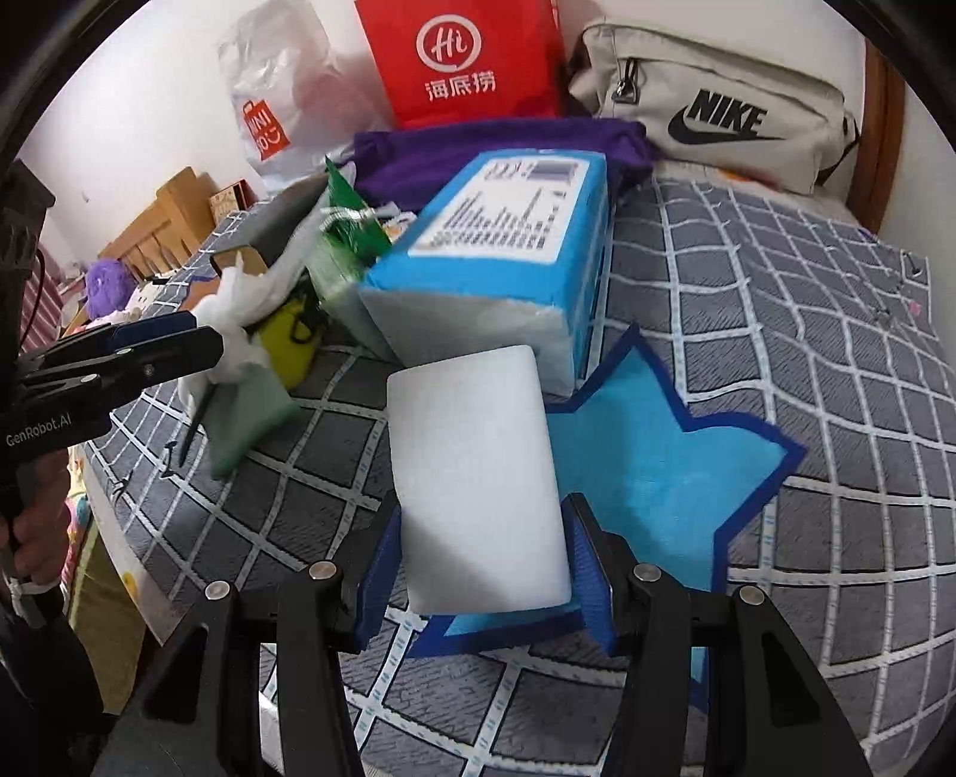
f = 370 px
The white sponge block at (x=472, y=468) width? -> About 4.9 cm.
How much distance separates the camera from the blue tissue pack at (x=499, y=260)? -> About 13.2 cm.
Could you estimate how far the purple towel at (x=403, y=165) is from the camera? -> About 37.9 cm.
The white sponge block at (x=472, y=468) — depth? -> About 10.8 cm.
